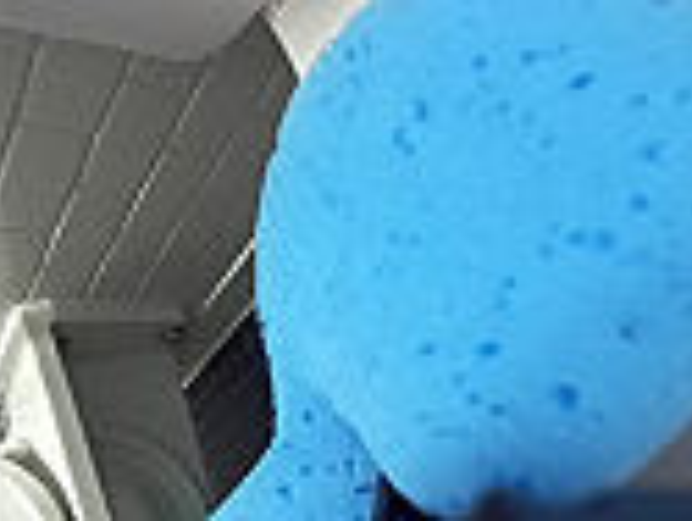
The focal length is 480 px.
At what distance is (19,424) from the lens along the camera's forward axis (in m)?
0.704

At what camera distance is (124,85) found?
511mm

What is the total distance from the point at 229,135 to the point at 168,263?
0.272 metres

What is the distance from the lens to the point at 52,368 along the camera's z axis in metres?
0.669

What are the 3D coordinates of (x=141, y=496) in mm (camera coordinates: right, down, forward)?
(-293, 337, 686)

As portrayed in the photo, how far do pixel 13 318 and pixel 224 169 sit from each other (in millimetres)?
386

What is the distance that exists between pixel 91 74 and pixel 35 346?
0.407 metres

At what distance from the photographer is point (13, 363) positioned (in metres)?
0.722

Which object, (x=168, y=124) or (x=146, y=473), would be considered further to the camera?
(x=146, y=473)

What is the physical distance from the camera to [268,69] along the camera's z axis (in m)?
0.580

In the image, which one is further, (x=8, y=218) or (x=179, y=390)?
(x=179, y=390)

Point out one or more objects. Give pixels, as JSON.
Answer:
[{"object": "sponge", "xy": [534, 252]}]

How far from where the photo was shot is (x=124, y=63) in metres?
0.491

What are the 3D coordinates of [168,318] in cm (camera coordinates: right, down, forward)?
(-32.4, 10.7, 88.5)

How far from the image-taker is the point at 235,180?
71.5cm

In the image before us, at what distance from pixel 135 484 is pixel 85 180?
0.440 metres

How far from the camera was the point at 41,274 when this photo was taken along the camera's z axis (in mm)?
678

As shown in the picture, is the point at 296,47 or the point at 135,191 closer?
the point at 296,47
